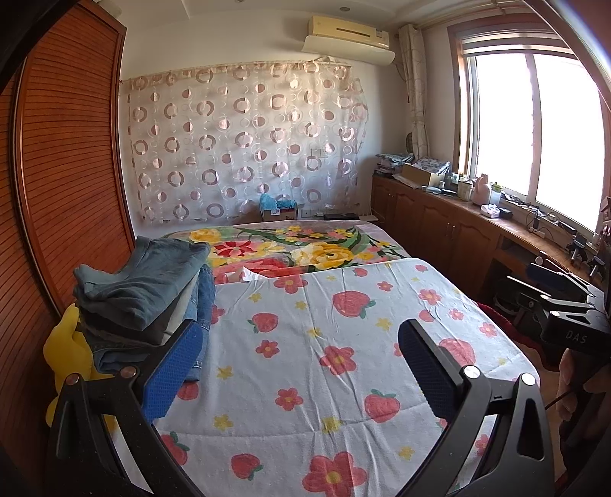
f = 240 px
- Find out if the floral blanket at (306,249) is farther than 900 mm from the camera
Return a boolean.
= True
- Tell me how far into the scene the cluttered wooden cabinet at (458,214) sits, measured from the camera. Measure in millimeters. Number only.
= 1303
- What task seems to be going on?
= Probably folding or tidying clothes
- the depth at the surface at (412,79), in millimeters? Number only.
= 1534
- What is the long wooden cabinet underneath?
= The long wooden cabinet is under the window on the right.
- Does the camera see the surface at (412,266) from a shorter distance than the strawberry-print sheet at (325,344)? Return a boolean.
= False
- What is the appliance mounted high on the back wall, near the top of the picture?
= An air conditioner
